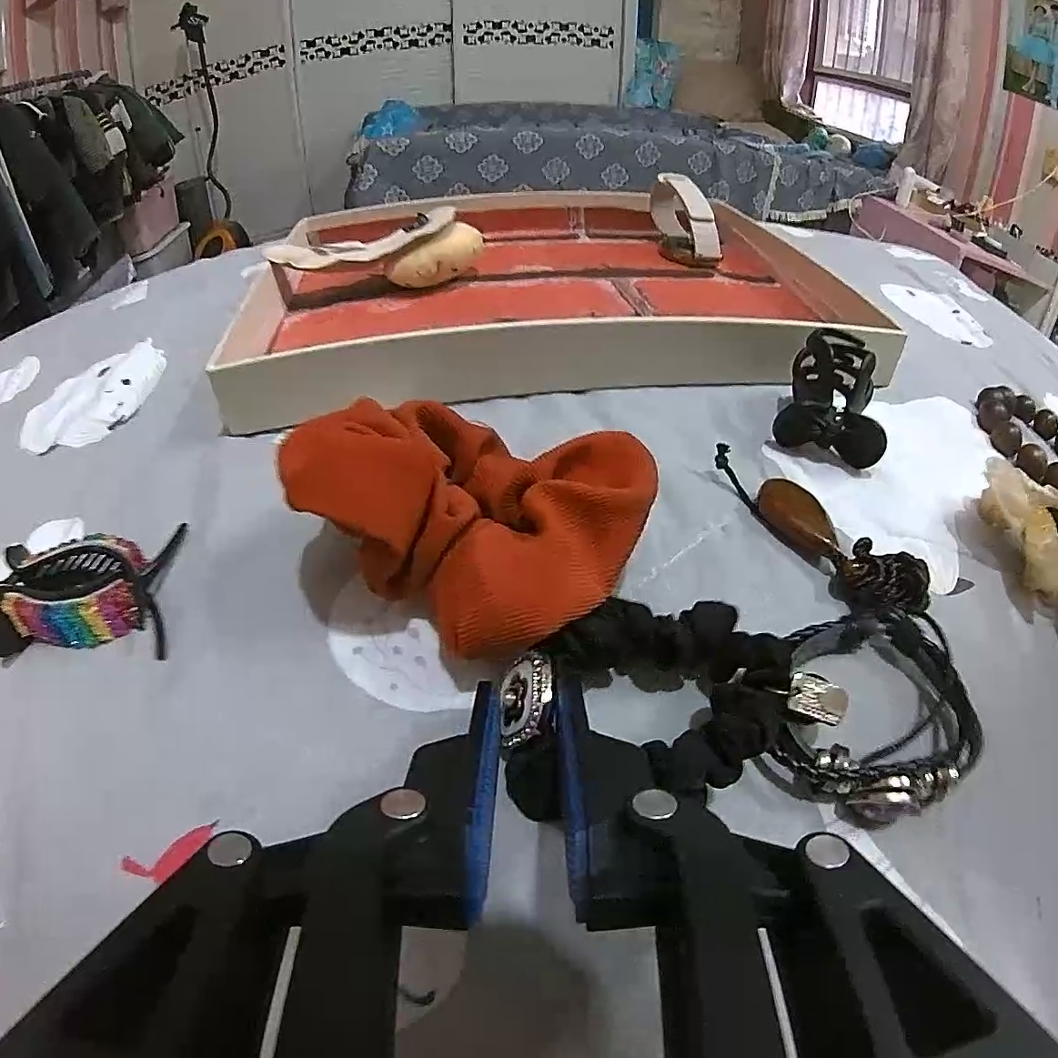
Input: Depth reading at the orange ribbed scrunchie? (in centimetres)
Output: 13.2 cm
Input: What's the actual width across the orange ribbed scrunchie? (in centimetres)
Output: 8.2 cm
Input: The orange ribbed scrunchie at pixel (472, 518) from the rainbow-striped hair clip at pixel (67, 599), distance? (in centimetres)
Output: 13.5 cm
